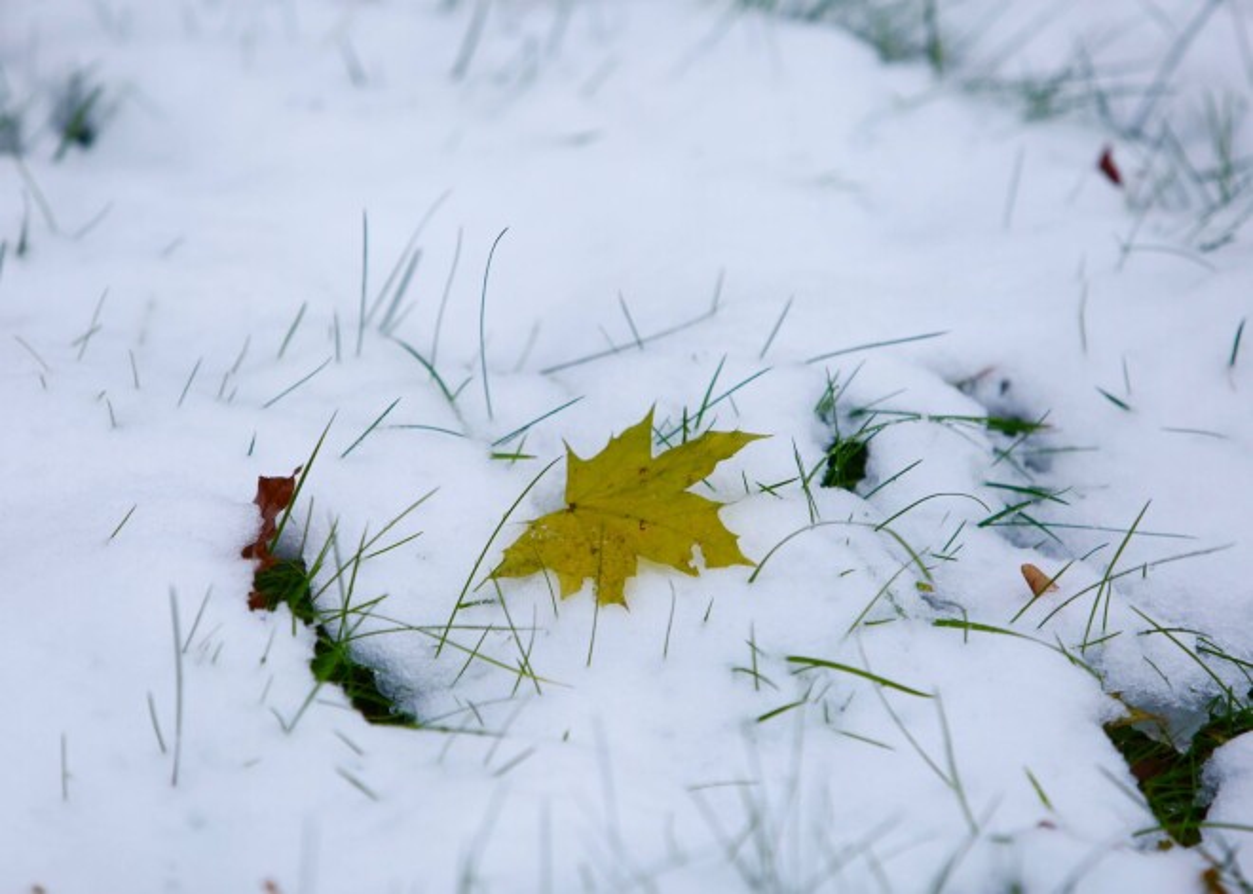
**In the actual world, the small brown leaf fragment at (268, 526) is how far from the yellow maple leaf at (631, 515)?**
About 14.7 cm.

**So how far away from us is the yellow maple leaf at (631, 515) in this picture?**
About 62.3 cm.

